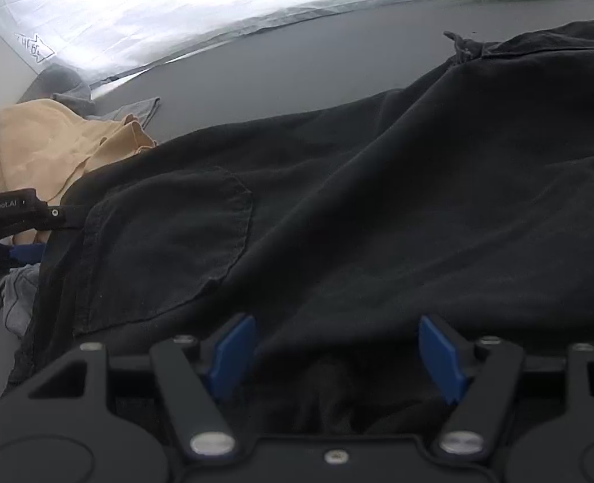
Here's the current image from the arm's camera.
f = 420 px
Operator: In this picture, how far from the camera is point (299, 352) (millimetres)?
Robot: Approx. 196mm.
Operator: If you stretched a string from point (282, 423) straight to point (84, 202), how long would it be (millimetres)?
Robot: Approx. 247mm.
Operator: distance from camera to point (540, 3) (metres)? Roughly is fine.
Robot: Approx. 0.32m.
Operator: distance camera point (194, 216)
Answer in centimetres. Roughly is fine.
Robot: Approx. 28cm.
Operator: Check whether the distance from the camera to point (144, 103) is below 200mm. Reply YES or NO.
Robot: NO.
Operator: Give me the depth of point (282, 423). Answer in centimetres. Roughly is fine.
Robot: Approx. 19cm.
